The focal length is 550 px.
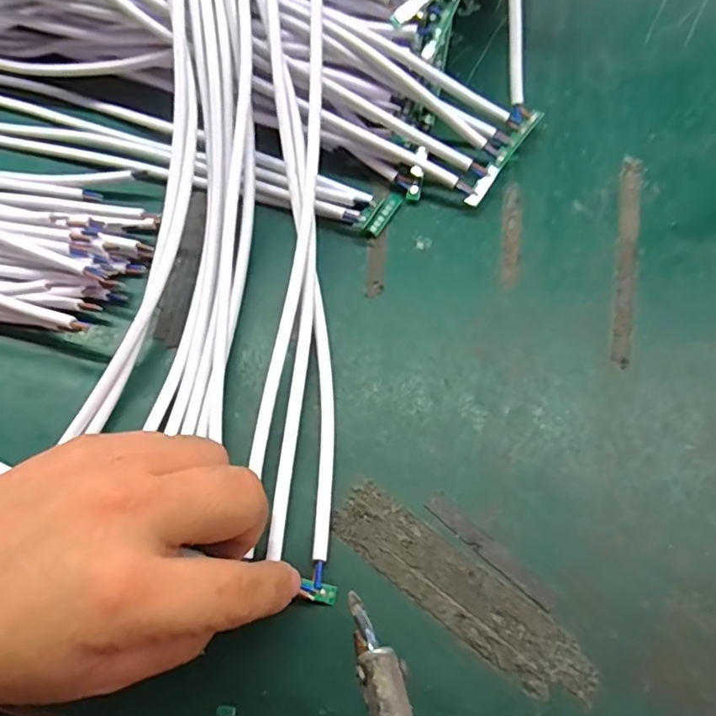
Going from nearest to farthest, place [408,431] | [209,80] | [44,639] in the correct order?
[44,639] < [408,431] < [209,80]

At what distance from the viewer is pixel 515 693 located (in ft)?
0.693

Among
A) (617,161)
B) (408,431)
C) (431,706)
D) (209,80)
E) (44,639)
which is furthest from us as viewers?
(617,161)

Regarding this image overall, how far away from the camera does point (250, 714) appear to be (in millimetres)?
210

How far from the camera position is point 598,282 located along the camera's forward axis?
293mm

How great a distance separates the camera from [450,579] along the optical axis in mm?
230

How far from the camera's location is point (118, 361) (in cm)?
26.4

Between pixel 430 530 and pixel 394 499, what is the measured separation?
20 millimetres

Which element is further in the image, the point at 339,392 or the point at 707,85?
the point at 707,85

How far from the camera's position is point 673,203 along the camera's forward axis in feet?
1.027

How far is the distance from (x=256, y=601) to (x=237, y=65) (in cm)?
26.3

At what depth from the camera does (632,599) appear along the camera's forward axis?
22.5 cm

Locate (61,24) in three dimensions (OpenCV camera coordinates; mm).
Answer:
(-180, -202, 339)

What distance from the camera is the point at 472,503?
243 millimetres

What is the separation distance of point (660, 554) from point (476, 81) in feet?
0.981

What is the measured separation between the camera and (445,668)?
0.709ft

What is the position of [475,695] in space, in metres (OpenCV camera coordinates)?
(0.045, 0.131, 0.212)

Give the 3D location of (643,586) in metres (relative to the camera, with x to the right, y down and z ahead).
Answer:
(0.117, 0.094, 0.227)

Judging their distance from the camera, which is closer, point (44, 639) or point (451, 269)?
point (44, 639)

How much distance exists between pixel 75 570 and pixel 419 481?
14.3 cm

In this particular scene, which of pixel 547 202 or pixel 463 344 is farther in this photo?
pixel 547 202

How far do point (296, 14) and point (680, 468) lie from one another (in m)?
0.296

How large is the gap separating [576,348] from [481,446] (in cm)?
7.2
